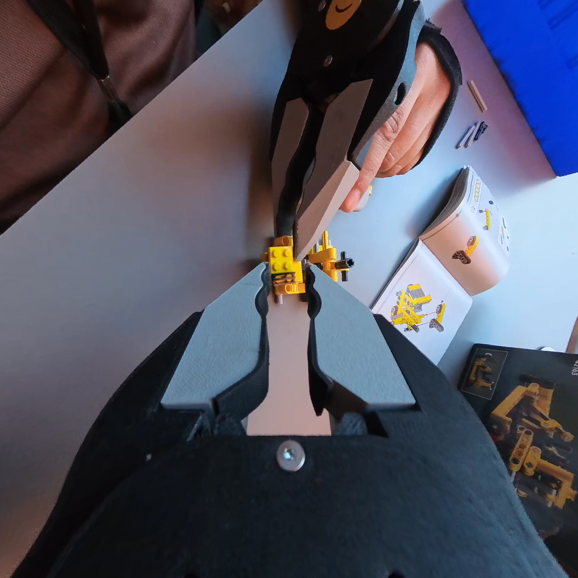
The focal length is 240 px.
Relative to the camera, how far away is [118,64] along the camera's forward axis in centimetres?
18.6

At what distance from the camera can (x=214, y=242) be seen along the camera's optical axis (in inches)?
7.39

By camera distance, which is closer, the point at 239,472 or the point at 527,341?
the point at 239,472

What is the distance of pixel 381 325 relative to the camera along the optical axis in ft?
0.294

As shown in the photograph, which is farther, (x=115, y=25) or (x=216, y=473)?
(x=115, y=25)

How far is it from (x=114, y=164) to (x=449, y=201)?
0.998 ft

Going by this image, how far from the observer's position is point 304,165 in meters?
0.167

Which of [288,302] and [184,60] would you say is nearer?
[288,302]

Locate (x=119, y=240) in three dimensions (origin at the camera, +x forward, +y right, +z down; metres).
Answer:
(0.166, -0.116, -0.034)

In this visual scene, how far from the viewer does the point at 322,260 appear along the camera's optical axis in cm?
18.2

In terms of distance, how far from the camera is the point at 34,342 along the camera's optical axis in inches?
5.87

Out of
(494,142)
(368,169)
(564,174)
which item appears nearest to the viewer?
(368,169)

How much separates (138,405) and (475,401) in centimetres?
30.1

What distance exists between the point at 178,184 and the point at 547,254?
470mm

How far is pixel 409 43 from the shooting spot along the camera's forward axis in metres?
0.115

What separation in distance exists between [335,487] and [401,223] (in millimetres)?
255

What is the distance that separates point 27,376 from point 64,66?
0.205m

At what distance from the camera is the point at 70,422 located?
15.4cm

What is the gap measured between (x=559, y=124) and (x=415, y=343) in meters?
0.346

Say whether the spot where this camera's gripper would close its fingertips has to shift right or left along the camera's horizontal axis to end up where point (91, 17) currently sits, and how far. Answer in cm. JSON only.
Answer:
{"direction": "left", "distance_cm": 12.0}

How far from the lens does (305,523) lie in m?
0.041

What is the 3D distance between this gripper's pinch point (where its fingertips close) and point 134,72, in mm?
209

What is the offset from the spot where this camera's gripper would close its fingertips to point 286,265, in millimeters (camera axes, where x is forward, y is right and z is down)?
(4, -1, -1)

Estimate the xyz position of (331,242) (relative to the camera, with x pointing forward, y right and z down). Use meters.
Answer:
(0.223, 0.039, -0.042)

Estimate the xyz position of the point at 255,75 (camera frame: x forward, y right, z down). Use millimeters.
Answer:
(203, -28, -178)

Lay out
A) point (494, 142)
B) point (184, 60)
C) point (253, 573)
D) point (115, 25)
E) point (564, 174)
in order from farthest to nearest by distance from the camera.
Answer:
point (564, 174) > point (494, 142) > point (184, 60) > point (115, 25) > point (253, 573)

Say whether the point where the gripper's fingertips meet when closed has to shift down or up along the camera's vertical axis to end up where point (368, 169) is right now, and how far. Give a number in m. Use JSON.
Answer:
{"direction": "up", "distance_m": 0.058}
